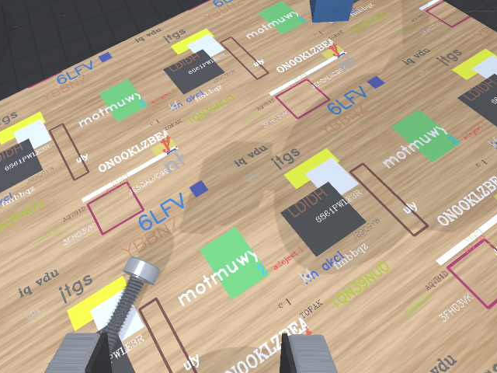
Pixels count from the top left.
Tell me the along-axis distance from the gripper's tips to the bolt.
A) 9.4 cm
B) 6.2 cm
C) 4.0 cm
B
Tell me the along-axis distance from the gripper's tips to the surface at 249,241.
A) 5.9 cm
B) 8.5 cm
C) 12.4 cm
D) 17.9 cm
B
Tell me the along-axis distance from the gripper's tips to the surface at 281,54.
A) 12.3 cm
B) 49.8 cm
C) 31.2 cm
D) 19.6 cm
D
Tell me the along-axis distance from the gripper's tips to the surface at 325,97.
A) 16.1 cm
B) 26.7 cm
A
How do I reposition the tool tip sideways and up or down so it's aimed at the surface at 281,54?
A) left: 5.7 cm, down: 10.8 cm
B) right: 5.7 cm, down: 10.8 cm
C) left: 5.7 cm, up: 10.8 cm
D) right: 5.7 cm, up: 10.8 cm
D
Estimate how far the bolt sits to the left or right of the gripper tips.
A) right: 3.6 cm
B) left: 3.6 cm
B
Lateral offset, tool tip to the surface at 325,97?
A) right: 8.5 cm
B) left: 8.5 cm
A
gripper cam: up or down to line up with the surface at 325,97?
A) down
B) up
B
